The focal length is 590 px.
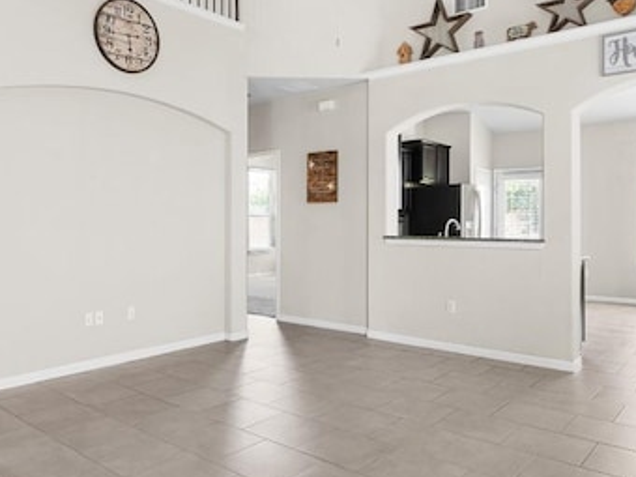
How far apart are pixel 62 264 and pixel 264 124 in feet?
11.4

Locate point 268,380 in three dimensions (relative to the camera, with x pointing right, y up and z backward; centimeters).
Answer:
(-39, -109, -454)

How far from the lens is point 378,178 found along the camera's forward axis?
6.18m

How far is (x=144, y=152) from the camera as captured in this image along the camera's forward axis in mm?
5038

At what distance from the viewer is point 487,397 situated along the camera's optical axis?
4311mm

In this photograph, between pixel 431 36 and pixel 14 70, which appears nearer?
pixel 14 70

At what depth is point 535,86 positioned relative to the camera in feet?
17.0

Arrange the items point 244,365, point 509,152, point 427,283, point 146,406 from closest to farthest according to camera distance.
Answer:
point 146,406 < point 244,365 < point 427,283 < point 509,152

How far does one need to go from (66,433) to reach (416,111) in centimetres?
425

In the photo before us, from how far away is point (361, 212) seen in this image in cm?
640

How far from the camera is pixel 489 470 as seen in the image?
10.2 feet

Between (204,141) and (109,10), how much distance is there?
1494mm

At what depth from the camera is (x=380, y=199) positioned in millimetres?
6198

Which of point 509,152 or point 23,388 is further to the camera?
point 509,152

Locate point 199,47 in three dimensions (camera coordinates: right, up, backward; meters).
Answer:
(-1.12, 1.80, -5.39)

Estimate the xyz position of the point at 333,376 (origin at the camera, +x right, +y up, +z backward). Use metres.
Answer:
(0.11, -1.09, -4.73)

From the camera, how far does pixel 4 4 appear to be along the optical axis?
3913mm

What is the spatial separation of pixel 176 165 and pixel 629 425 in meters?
3.99

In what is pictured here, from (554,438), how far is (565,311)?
69.2 inches

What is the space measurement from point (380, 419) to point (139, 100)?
3.27 meters

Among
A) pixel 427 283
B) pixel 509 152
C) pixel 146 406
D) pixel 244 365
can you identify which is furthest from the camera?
pixel 509 152

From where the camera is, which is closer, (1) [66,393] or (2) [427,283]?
(1) [66,393]

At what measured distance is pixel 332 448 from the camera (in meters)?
3.29
